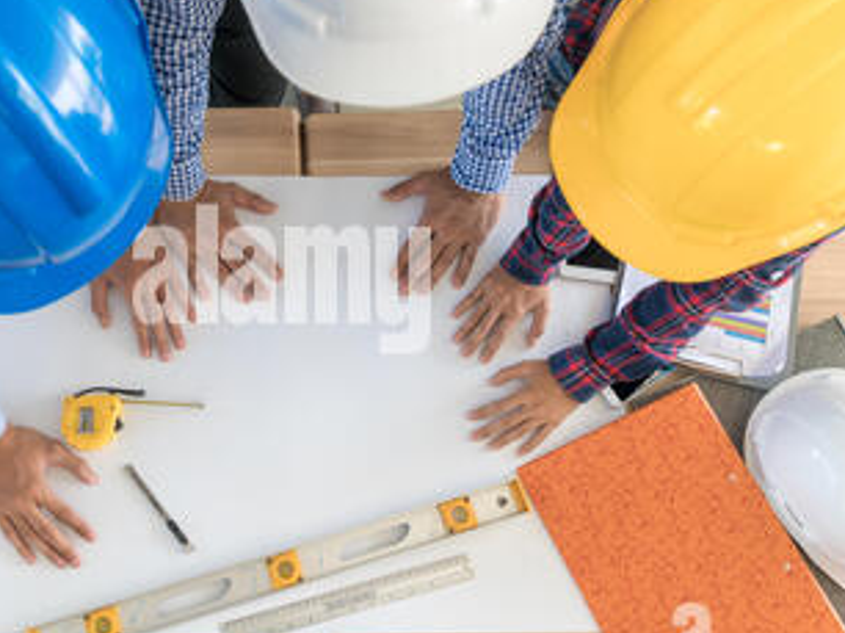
In this image, the depth of the yellow tape measure located at [103, 416] is roughly 1.3 metres.
In this image, the depth of the white blank paper sheet located at [283, 443] is roughly 1.3 metres.
The longest visible dimension of the yellow tape measure located at [103, 416] is 0.2 metres.
